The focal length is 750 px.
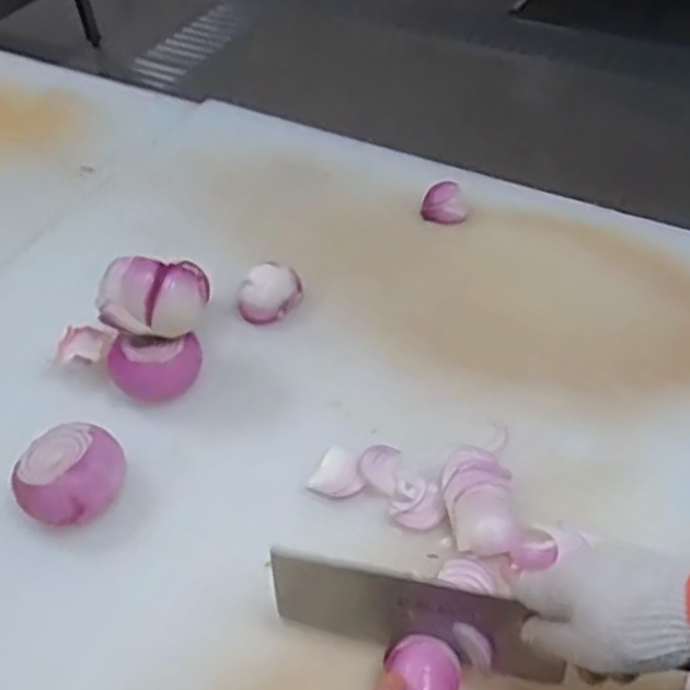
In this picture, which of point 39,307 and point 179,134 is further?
point 179,134

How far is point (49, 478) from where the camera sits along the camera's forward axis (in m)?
0.603

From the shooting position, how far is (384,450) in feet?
2.122

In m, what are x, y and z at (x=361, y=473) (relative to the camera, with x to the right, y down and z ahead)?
(0.015, 0.111, 0.631)

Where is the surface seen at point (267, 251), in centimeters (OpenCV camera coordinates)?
(-8.2, -9.6, 83.1)

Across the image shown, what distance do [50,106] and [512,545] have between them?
2.810 feet

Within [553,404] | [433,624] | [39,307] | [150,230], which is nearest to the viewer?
[433,624]

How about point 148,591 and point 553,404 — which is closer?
point 148,591

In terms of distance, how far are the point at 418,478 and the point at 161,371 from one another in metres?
0.252

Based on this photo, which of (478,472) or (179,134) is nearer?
(478,472)

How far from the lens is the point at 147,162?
0.964 m

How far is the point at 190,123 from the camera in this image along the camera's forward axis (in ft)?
3.315

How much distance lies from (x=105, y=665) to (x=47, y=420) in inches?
9.42

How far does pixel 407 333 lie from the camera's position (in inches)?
31.58

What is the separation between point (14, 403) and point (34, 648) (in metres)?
0.232

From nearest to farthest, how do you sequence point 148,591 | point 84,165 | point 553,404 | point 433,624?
point 433,624 < point 148,591 < point 553,404 < point 84,165

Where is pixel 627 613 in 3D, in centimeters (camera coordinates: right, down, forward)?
(15.7, 14.9, 39.7)

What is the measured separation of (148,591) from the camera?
1.930 feet

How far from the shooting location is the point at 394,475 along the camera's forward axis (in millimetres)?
632

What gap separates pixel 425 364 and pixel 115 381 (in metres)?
0.291

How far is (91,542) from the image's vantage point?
0.622 metres

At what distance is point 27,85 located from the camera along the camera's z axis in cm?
110.3

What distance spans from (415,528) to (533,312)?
0.291 metres
